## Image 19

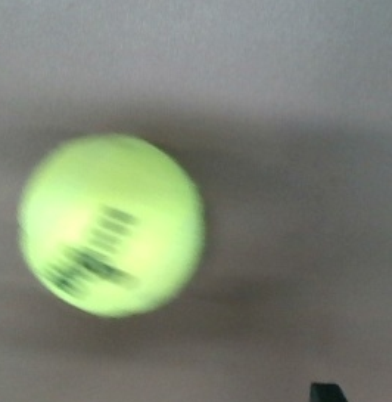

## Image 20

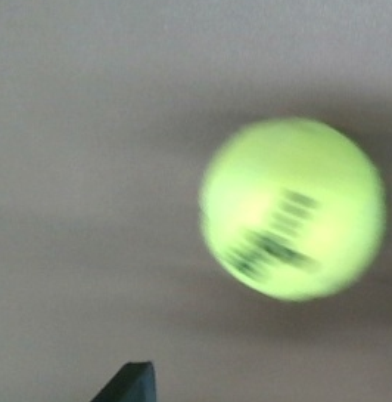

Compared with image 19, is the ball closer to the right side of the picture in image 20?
yes
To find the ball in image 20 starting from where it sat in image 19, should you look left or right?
right
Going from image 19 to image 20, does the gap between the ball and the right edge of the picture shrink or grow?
shrink
